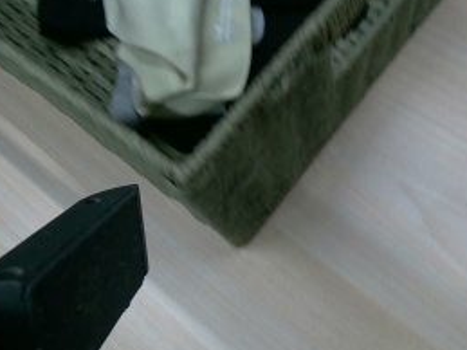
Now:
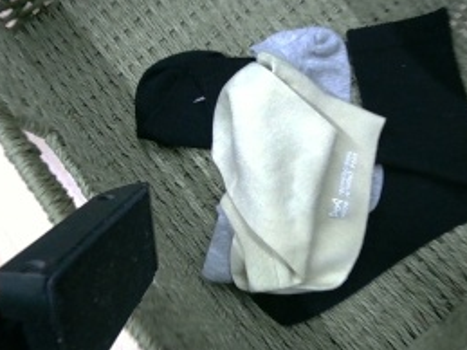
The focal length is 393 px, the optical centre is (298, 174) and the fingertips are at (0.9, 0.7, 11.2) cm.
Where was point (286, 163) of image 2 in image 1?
out of view
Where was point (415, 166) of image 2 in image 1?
out of view
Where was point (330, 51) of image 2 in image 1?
out of view
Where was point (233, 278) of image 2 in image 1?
[136, 110]
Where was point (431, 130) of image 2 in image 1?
out of view
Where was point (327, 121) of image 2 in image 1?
out of view
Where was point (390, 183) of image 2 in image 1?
[270, 22]
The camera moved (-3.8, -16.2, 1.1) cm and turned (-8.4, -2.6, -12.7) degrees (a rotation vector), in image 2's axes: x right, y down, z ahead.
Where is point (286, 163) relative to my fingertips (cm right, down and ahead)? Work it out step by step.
Same point in image 1: out of view, so can't triangulate
Estimated depth ≈ 23.0 cm
Right of the camera = (x - centre x) * depth / focal length = (286 - 298) * 23.0 / 393 = -0.7 cm
Down from the camera = (y - centre y) * depth / focal length = (163 - 174) * 23.0 / 393 = -0.6 cm
Offset = (right, down, depth) - fingertips = (-0.7, -0.6, 23.0) - (0.9, 0.7, 11.2) = (-1.6, -1.3, 11.8) cm
Would closing now pinch that exact spot? no
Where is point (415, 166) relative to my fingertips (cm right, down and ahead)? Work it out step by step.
Same point in image 1: out of view, so can't triangulate
Estimated depth ≈ 25.4 cm
Right of the camera = (x - centre x) * depth / focal length = (415 - 298) * 25.4 / 393 = 7.6 cm
Down from the camera = (y - centre y) * depth / focal length = (166 - 174) * 25.4 / 393 = -0.5 cm
Offset = (right, down, depth) - fingertips = (7.6, -0.5, 25.4) - (0.9, 0.7, 11.2) = (6.7, -1.2, 14.2) cm
Would closing now pinch that exact spot? no
